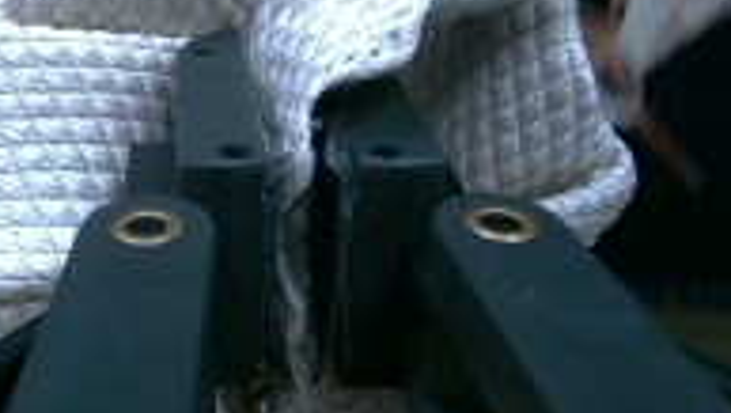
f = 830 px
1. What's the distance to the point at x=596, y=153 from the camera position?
0.10 m
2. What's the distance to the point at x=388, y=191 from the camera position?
0.08 m
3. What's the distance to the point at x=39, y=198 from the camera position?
0.10 m
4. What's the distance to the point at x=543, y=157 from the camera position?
0.10 m
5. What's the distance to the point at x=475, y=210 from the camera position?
0.08 m
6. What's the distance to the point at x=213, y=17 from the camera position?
0.11 m
